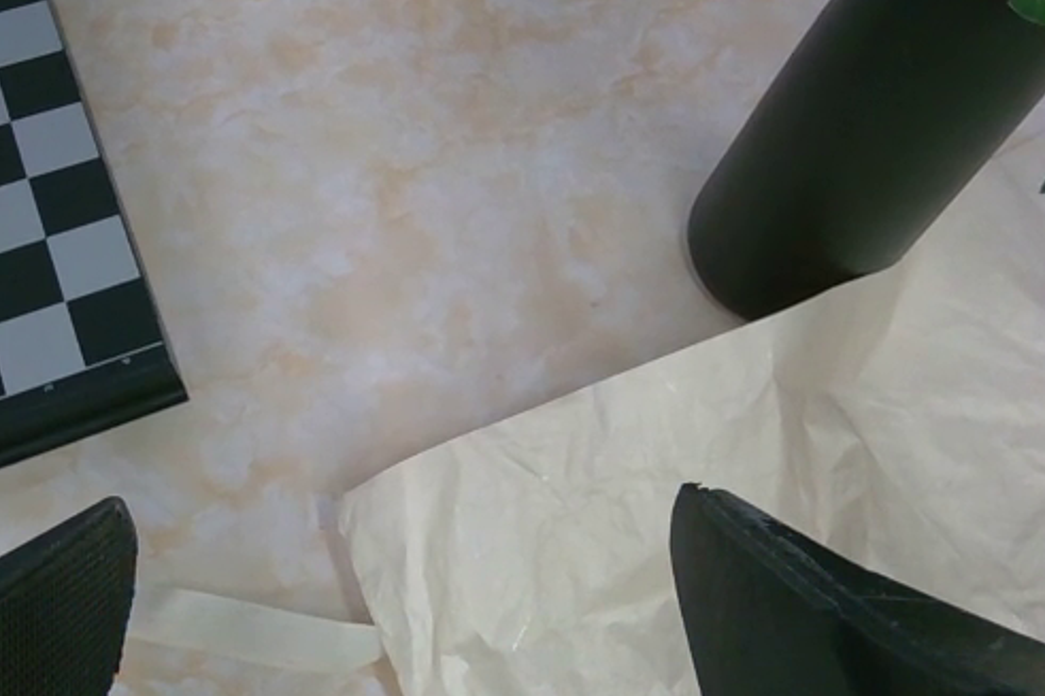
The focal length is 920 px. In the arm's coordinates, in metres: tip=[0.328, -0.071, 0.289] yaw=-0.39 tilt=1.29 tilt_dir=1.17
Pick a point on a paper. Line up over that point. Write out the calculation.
Paper: pixel (1012, 416)
Where the gripper would land: (403, 694)
Gap right in the picture ~ 0.300 m
Gap up in the picture ~ 0.132 m
Picture right, in the arm's axes = (cos(yaw), sin(yaw)) = (cos(-0.39), sin(-0.39)) = (0.925, -0.380)
Picture up, in the arm's axes = (-sin(yaw), cos(yaw)) = (0.380, 0.925)
Move = gap right * picture right + gap up * picture up = 0.300 * (0.925, -0.380) + 0.132 * (0.380, 0.925) = (0.328, 0.008) m
Target = tip + move = (0.328, -0.071) + (0.328, 0.008) = (0.656, -0.063) m
Length of the move = sqrt(0.328**2 + 0.008**2) = 0.328 m
Lined up before moving (within 0.02 m)? 0.328 >= 0.02, so no
